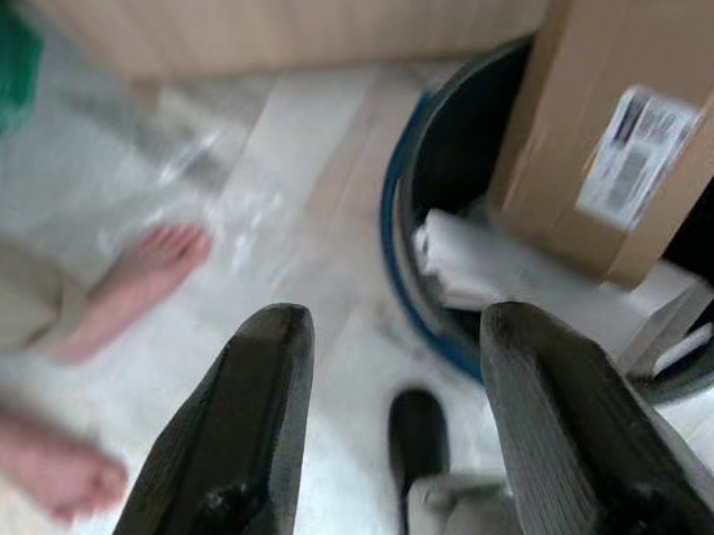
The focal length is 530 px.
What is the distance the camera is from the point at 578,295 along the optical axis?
463mm

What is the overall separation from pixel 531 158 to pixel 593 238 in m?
0.08

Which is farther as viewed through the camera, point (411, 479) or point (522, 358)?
point (411, 479)

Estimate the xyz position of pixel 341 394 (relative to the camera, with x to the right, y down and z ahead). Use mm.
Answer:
(-19, 152, 630)

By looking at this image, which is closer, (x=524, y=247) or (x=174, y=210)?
(x=524, y=247)

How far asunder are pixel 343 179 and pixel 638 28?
39.0 centimetres

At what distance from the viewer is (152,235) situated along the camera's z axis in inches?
26.31

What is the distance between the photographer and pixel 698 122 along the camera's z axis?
0.35 meters

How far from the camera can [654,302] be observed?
43.4 centimetres

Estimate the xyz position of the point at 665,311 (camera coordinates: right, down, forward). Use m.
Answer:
(0.249, 0.035, 0.424)

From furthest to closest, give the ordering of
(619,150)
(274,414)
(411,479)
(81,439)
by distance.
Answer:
(81,439) > (411,479) > (619,150) > (274,414)

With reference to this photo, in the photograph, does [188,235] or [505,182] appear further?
[188,235]

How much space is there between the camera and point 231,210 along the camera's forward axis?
678 millimetres

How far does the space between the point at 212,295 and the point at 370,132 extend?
0.29 m

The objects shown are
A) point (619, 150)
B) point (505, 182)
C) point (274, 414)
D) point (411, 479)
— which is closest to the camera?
point (274, 414)

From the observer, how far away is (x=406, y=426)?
1.928ft

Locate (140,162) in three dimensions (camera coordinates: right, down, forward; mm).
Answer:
(-283, -137, 693)

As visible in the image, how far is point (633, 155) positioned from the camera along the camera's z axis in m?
0.38

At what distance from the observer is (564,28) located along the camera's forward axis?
37.5 cm

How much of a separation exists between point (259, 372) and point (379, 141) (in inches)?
25.25

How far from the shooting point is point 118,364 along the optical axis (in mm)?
650

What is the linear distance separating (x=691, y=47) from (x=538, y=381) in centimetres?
36.0

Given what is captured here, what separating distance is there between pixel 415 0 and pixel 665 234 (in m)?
0.33
